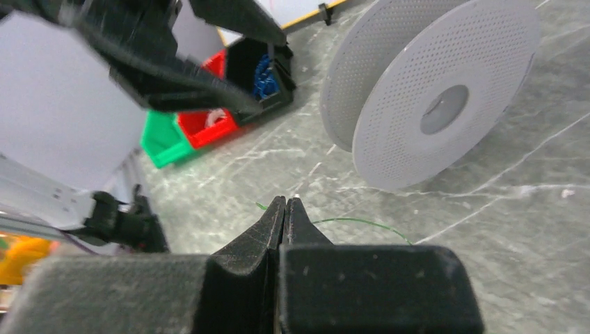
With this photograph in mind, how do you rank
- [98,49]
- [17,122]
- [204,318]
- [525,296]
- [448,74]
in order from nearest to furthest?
[204,318], [98,49], [448,74], [525,296], [17,122]

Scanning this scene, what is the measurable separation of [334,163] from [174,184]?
1.287 feet

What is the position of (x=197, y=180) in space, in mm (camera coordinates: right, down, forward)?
(-211, 31, 622)

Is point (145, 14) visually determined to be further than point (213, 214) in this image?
No

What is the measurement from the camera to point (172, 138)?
0.720 m

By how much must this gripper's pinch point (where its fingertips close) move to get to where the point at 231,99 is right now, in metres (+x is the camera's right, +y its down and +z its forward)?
(-0.043, -0.066, 0.065)

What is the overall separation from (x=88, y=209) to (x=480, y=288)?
591mm

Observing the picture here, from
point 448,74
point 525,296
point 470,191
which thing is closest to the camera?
point 448,74

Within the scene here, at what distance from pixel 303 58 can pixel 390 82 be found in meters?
0.406

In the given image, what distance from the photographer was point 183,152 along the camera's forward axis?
25.11 inches

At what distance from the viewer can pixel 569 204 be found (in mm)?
284

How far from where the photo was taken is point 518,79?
280 mm

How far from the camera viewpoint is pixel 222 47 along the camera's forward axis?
2.670ft

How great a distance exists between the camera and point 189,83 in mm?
194

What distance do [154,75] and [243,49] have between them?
47.4 cm

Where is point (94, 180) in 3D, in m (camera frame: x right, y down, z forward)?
(-0.567, 0.041, 0.822)

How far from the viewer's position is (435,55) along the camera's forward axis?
0.223 meters

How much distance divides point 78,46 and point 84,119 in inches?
6.74

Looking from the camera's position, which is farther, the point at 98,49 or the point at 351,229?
the point at 351,229

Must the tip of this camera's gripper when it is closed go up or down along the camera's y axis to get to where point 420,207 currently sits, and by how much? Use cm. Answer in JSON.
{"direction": "down", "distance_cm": 3.0}

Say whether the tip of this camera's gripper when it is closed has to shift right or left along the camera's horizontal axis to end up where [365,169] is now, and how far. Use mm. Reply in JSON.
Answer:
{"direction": "right", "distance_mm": 68}

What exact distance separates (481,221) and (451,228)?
30 mm

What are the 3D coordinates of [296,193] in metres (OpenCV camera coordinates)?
(-0.006, 0.042, 0.468)

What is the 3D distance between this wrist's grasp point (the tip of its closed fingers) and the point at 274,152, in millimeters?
386

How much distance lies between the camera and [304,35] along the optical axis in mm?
629

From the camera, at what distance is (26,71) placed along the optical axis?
626mm

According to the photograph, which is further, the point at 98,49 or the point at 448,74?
the point at 448,74
